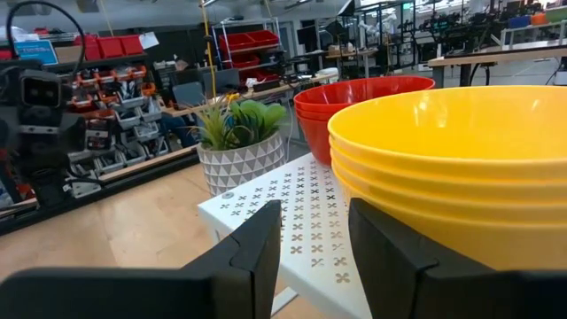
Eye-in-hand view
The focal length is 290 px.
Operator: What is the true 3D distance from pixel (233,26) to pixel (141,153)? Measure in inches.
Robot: 124.5 in
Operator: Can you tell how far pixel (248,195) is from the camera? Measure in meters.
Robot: 0.230 m
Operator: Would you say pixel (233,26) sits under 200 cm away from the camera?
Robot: No
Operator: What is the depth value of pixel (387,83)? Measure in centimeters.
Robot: 27.4 cm
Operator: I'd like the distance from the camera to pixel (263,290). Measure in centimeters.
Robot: 6.9 cm
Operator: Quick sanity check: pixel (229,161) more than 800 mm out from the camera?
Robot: No
